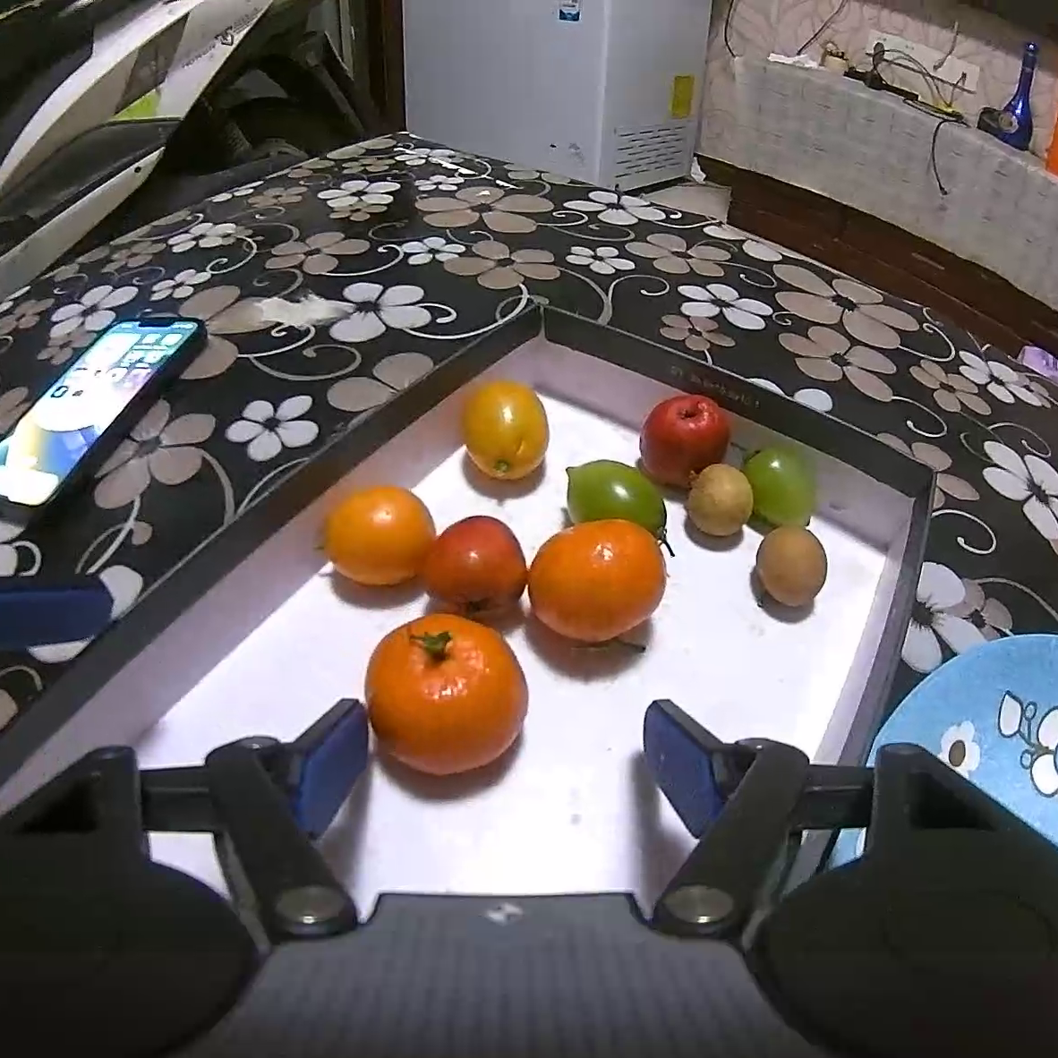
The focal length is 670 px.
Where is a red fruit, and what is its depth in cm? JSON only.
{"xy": [476, 567], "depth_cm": 19.0}
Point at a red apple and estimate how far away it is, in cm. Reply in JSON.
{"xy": [685, 439], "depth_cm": 23.1}
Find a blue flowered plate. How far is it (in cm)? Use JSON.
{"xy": [1052, 761], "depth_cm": 16.1}
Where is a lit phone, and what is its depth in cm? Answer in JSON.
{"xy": [94, 407], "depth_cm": 27.8}
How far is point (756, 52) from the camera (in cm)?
153.9
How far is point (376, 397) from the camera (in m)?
0.294
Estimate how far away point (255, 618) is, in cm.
20.4
